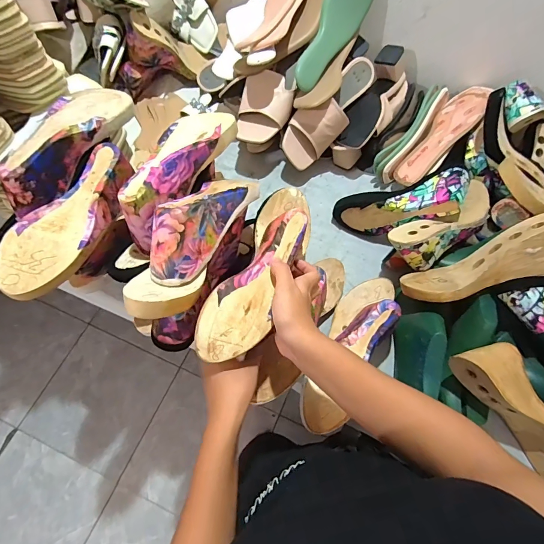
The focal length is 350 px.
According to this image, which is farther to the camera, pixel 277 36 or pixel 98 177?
pixel 277 36

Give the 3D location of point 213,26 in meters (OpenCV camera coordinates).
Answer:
(-0.136, -0.571, 0.806)

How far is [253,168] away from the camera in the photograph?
0.745 metres

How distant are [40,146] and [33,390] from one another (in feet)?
3.855

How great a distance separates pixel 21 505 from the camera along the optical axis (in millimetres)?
1165

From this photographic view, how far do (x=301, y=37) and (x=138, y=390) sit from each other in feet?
3.932

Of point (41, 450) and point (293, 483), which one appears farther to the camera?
point (41, 450)

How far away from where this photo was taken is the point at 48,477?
1191mm

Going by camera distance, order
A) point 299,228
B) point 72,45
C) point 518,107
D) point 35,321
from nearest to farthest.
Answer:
point 299,228
point 518,107
point 72,45
point 35,321

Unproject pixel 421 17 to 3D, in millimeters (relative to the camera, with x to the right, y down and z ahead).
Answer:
(295, -499, 667)

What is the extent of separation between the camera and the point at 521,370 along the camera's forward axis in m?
0.482

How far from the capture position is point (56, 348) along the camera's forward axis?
1.341m

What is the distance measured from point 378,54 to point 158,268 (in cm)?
66.6

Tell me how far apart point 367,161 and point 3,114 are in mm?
647

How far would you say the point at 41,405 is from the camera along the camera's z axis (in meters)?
1.283

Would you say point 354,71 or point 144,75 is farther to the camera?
point 144,75

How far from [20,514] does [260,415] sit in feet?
2.725

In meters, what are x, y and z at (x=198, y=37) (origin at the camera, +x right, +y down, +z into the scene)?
(-0.172, -0.553, 0.818)

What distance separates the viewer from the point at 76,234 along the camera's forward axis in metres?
0.418

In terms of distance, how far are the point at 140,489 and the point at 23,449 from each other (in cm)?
43.6

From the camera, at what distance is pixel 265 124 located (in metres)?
0.663

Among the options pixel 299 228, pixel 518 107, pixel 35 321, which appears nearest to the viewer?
pixel 299 228

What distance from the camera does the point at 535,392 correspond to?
1.595 ft
